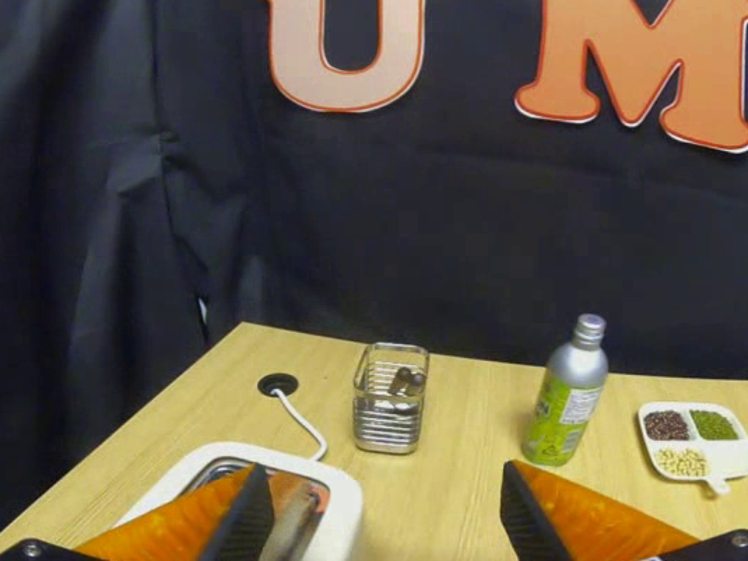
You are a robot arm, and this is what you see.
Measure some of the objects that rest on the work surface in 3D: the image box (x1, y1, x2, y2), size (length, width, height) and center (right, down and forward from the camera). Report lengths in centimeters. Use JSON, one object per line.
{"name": "metal wire basket", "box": [352, 343, 429, 455], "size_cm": [10.1, 7.1, 10.2], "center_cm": [1.8, 14.6, 48.0]}

